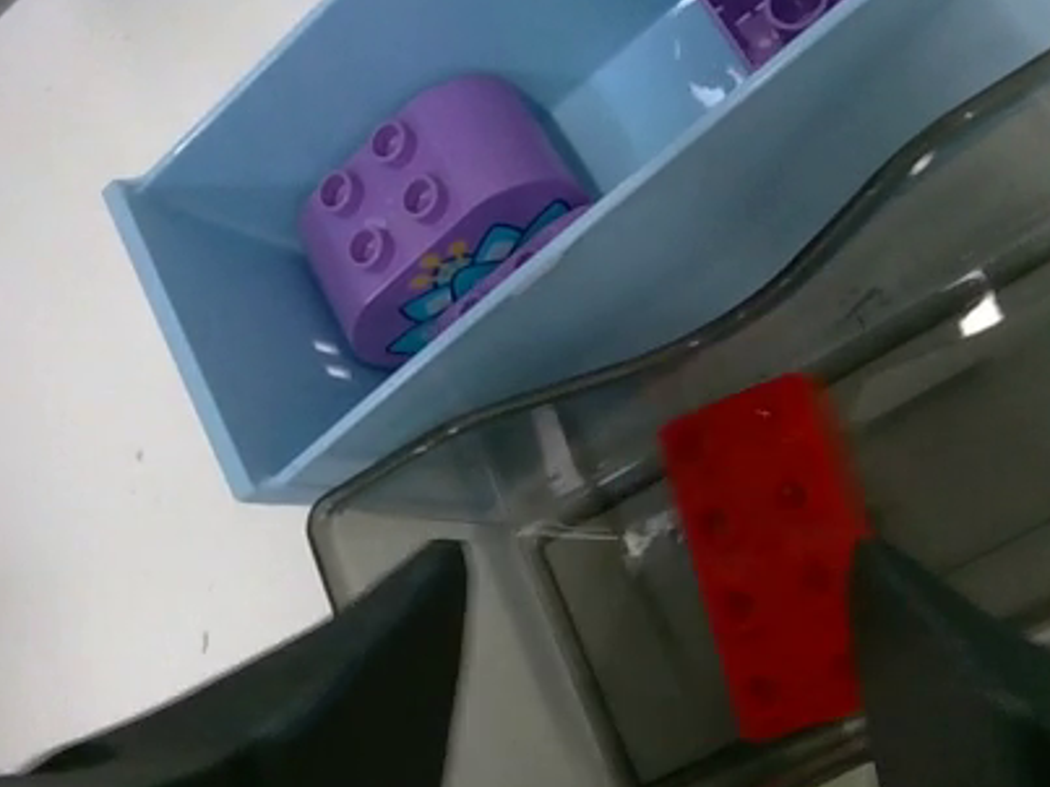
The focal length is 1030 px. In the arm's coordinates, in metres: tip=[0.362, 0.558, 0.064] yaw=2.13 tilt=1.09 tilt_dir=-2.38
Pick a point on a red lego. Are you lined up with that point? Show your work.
Red lego: at (775, 522)
Where the gripper would land if lowered straight down: (749, 577)
Gap right in the picture ~ 0.004 m
Gap up in the picture ~ 0.010 m
Picture right, in the arm's axes = (cos(yaw), sin(yaw)) = (cos(2.13), sin(2.13)) = (-0.531, 0.848)
Picture up, in the arm's axes = (-sin(yaw), cos(yaw)) = (-0.848, -0.531)
Move = gap right * picture right + gap up * picture up = 0.004 * (-0.531, 0.848) + 0.010 * (-0.848, -0.531) = (-0.011, -0.002) m
Goal = tip + move = (0.362, 0.558) + (-0.011, -0.002) = (0.351, 0.556) m
Length of the move = sqrt((-0.011)**2 + (-0.002)**2) = 0.011 m
Lined up (within 0.02 m)? 0.011 < 0.02, so yes
